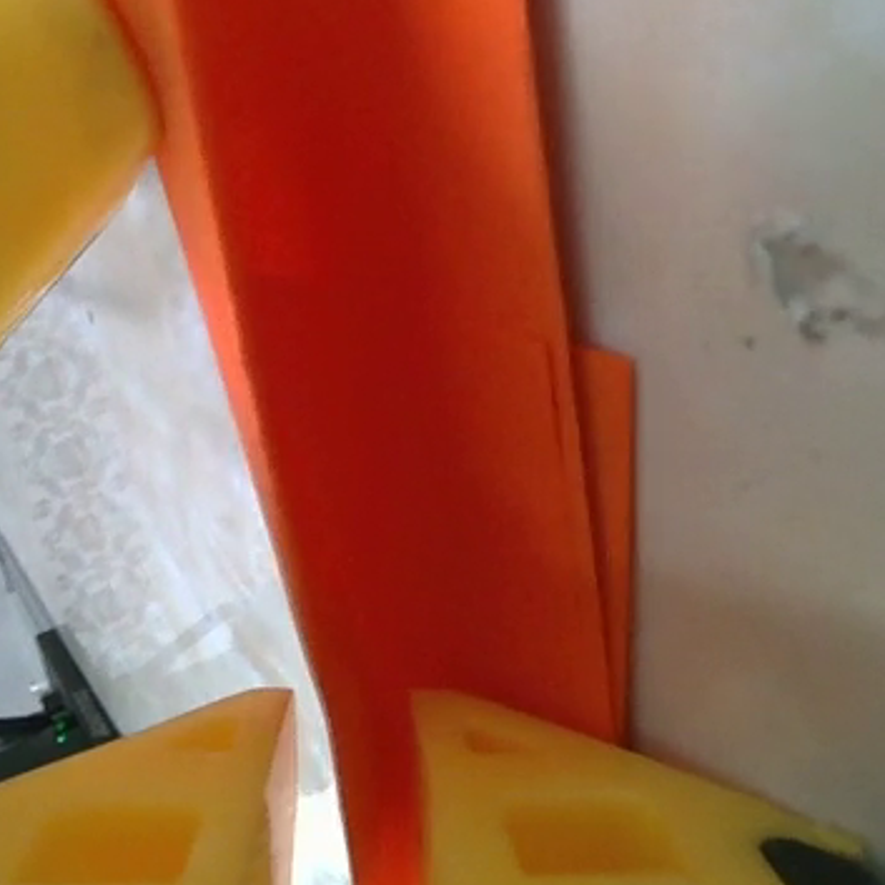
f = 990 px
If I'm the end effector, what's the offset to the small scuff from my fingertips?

0.025 m right, 0.053 m up and 0.020 m back

